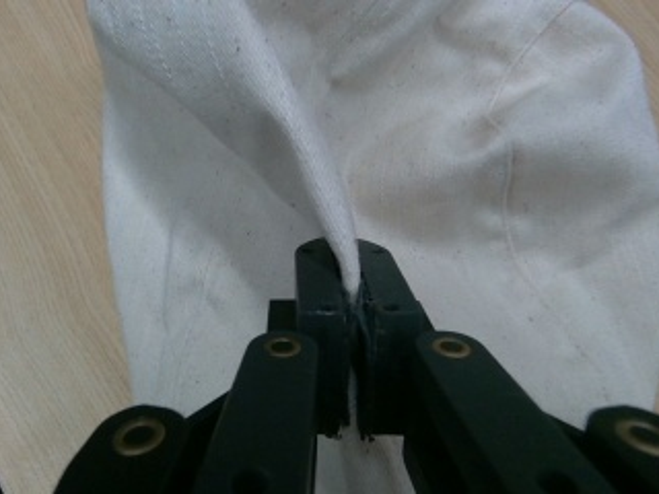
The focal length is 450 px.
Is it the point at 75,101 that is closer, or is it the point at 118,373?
the point at 118,373

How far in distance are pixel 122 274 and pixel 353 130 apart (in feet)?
0.371

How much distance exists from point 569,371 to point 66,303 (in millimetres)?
193

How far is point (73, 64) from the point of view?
0.195m

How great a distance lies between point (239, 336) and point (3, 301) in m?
0.094

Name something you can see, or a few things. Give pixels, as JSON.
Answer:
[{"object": "cap", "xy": [318, 163]}]

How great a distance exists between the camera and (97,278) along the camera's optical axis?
0.170 m

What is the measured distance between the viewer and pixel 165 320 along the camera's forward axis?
163 millimetres

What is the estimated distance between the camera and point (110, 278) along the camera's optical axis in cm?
17.0

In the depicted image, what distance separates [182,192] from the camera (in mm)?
172

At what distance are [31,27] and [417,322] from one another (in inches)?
8.92

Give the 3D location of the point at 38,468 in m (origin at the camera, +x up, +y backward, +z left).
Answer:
(-0.078, -0.149, 0.102)

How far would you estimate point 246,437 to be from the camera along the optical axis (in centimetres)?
5.2

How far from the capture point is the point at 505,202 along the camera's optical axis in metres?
0.185

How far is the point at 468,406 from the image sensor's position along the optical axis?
58 mm

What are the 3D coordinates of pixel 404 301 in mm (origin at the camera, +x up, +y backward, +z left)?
(-10, -82, -13)

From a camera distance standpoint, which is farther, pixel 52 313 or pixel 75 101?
pixel 75 101

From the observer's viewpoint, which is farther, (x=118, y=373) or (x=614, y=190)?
(x=614, y=190)
